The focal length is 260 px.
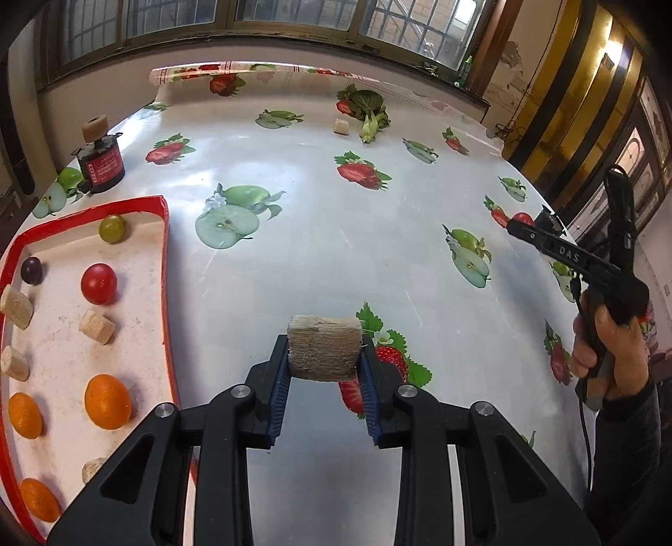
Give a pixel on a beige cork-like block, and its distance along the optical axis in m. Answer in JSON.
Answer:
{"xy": [324, 347], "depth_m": 0.105}

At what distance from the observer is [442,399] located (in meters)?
0.17

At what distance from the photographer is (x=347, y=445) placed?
14.1 centimetres

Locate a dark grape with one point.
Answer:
[32,270]

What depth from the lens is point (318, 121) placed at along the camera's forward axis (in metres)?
0.40

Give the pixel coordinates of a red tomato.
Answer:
(99,284)

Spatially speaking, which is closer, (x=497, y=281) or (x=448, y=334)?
(x=448, y=334)

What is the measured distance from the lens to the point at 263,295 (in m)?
0.19

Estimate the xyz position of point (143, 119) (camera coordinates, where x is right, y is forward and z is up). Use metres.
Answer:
(-0.328, 0.321, 0.286)

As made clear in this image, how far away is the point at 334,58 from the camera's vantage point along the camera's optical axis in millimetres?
872

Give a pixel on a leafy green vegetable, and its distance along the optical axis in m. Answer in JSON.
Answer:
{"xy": [370, 110], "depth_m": 0.416}

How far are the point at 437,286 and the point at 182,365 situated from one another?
0.750 feet

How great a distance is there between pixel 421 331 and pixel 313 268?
0.11 m

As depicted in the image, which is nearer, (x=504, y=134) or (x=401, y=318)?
(x=401, y=318)

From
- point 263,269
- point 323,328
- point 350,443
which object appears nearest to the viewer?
point 323,328

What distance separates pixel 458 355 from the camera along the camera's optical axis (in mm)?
196

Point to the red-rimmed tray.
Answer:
(161,271)

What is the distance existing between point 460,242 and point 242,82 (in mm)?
494

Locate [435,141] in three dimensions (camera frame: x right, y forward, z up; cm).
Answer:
(25.1, 48.4, 30.0)

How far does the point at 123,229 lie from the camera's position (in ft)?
0.59

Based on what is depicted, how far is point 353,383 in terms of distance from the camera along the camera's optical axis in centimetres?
16.8

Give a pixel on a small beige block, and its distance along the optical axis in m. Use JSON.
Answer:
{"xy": [341, 126], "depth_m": 0.375}

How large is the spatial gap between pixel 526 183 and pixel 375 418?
68.1 cm
